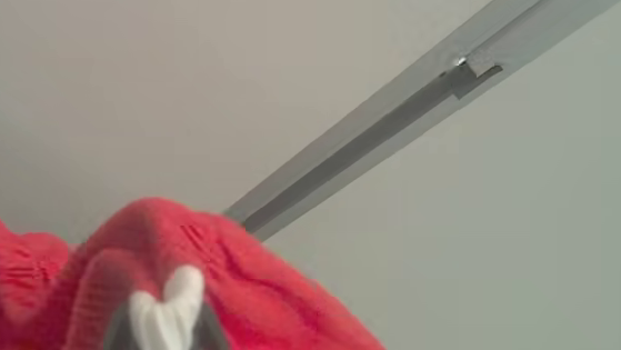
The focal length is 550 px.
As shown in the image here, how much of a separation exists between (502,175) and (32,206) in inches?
15.47

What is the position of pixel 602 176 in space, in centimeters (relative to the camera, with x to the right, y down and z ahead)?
(24.3, 0.4, 53.9)

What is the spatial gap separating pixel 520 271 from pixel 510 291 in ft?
0.127

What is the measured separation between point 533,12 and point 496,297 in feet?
1.157

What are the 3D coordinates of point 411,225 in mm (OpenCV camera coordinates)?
(91, 48, 546)

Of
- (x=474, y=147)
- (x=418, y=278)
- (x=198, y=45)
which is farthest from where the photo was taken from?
(x=418, y=278)

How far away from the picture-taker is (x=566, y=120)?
0.484 m

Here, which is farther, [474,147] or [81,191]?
[474,147]

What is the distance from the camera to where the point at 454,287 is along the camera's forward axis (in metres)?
0.635

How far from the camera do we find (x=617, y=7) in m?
0.420

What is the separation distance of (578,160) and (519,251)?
0.394 ft

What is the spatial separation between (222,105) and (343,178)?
14.2 centimetres

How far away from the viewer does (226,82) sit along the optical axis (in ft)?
1.224

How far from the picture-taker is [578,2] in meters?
0.412

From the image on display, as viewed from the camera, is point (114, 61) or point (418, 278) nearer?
point (114, 61)

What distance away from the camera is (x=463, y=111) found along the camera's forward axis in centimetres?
45.9

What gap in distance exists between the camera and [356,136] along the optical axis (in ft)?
1.468

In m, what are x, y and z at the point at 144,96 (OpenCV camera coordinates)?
(-0.109, -0.053, 0.363)

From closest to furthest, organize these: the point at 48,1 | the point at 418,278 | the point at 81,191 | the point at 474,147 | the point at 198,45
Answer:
the point at 48,1 < the point at 198,45 < the point at 81,191 < the point at 474,147 < the point at 418,278

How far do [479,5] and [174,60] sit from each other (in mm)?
191

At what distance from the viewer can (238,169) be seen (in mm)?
437

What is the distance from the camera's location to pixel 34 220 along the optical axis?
42.1 cm

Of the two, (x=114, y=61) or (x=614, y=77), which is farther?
(x=614, y=77)
